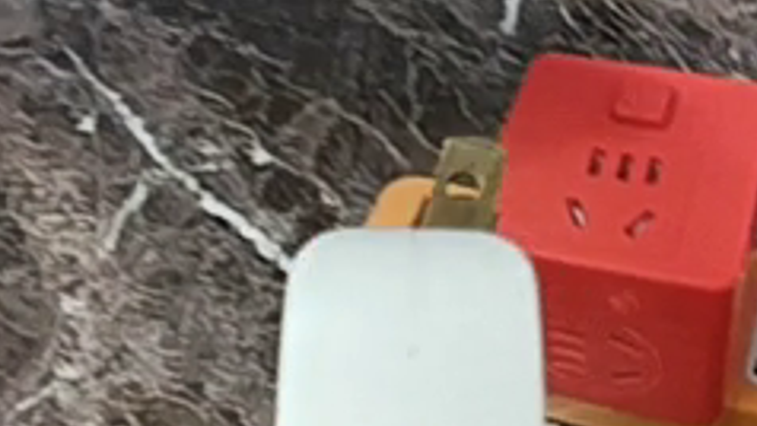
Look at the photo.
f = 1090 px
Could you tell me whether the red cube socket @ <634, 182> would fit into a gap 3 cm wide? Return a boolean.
false
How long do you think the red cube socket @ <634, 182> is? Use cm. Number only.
8.1
